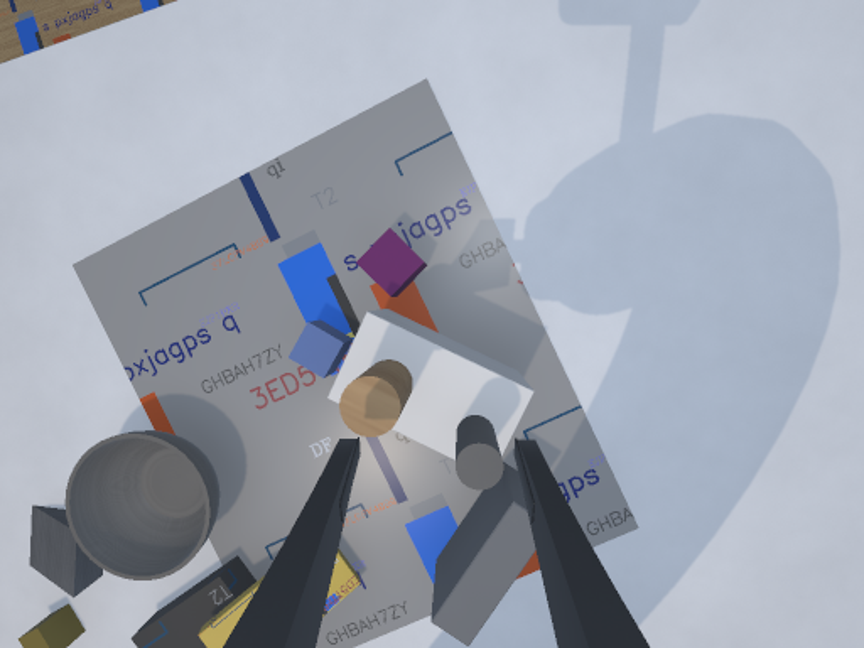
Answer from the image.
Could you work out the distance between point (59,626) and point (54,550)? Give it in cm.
6.0
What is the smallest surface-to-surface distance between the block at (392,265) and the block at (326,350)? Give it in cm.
4.4
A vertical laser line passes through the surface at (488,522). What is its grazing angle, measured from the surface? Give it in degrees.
1
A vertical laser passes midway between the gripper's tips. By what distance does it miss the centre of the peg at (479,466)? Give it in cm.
2.5
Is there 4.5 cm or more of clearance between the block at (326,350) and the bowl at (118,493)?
yes
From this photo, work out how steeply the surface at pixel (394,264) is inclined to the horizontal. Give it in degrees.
0
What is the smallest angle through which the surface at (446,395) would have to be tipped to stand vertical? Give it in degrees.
90
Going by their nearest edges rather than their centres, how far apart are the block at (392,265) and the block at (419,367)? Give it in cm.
1.1
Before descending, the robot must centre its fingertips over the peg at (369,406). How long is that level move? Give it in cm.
3.2
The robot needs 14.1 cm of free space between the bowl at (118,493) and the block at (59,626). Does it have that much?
no
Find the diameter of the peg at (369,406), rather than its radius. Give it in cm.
2.7
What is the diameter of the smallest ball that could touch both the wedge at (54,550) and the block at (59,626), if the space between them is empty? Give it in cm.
2.6
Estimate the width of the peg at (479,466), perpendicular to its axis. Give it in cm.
2.2
